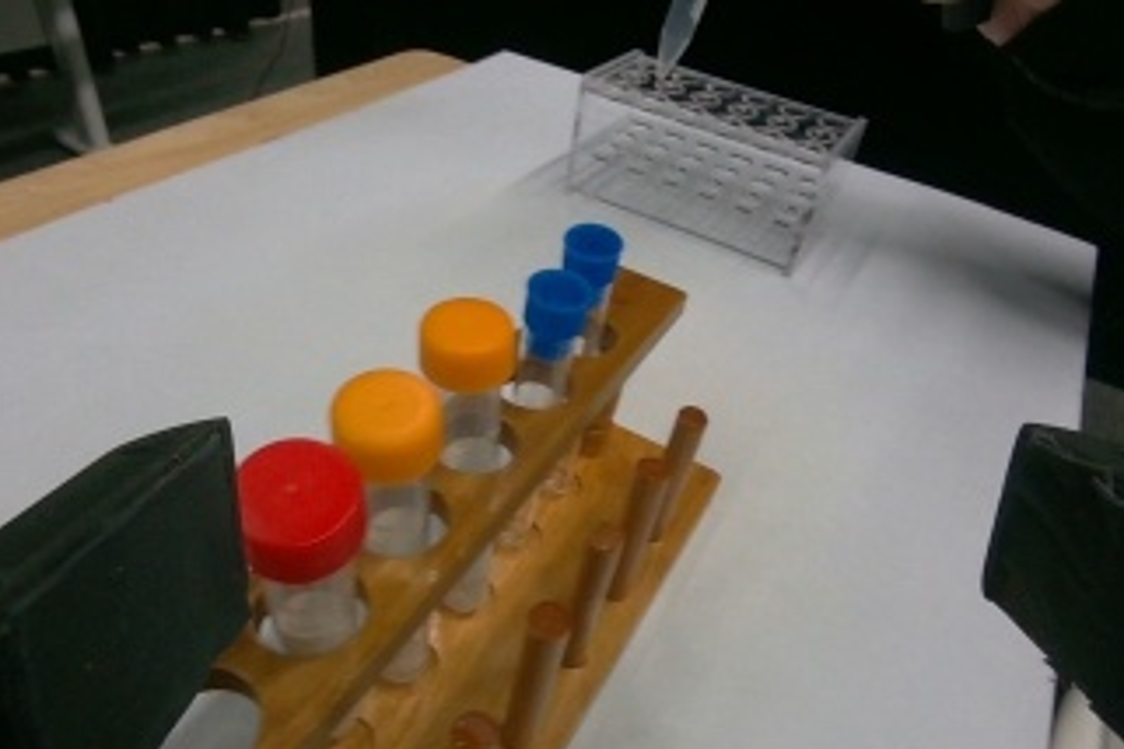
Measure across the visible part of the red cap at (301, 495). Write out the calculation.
True size ~ 2.3 cm
Edges: (294, 438), (312, 580)
Apparent size = sqrt((312 - 294)**2 + (580 - 438)**2) = 143 px
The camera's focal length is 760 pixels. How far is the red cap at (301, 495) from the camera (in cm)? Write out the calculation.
Depth = focal length * true size / apparent size = 760 * 2.3 / 143 = 12.2 cm
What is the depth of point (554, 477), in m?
0.282
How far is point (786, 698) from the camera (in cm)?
24.5
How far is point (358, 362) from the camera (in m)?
0.346
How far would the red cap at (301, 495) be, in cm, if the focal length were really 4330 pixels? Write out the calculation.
Depth = focal length * true size / apparent size = 4330 * 2.3 / 143 = 69.6 cm
